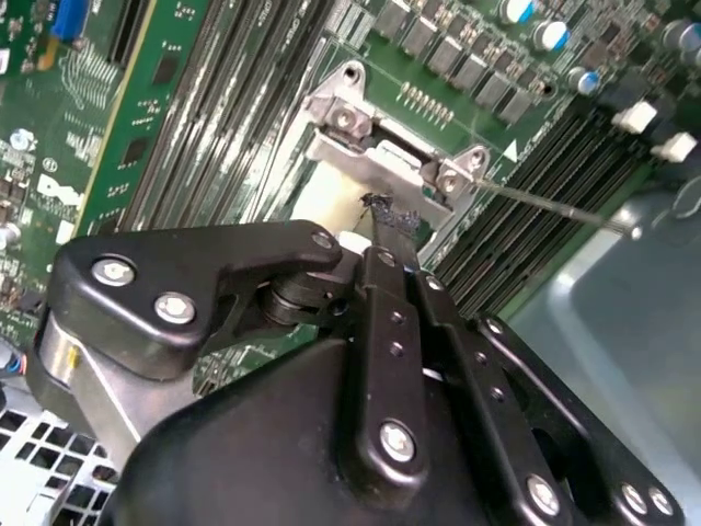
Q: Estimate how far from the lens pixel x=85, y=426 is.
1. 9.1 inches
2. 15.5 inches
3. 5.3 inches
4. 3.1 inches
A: 4.
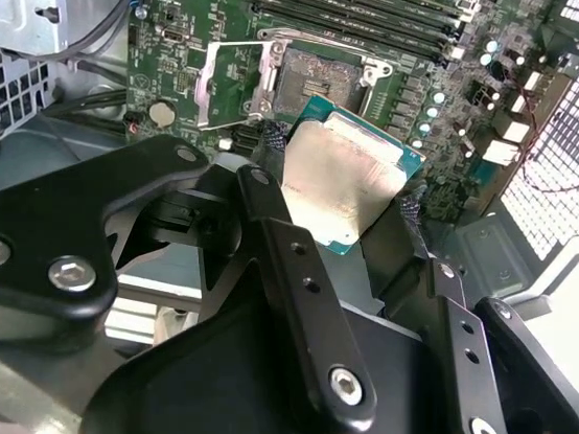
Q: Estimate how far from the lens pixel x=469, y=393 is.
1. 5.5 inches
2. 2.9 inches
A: 2.
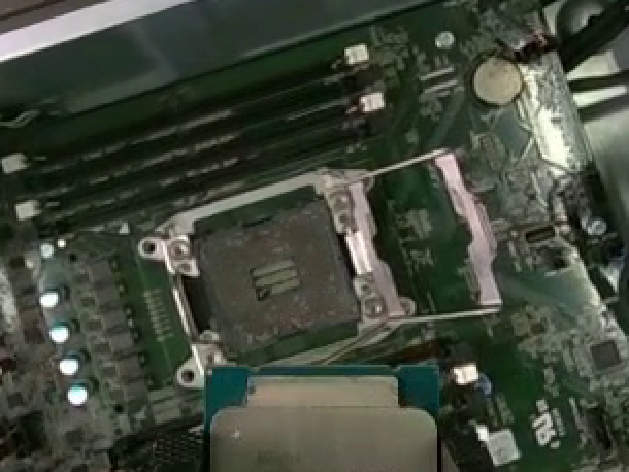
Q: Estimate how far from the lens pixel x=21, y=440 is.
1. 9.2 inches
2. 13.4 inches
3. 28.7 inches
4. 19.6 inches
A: 2.
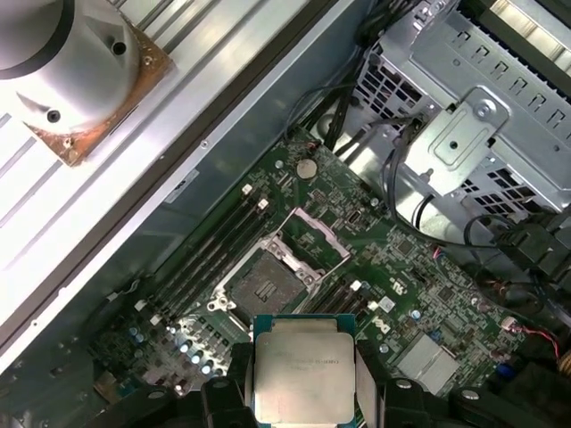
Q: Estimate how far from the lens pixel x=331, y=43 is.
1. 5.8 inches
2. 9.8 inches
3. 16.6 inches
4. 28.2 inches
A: 2.
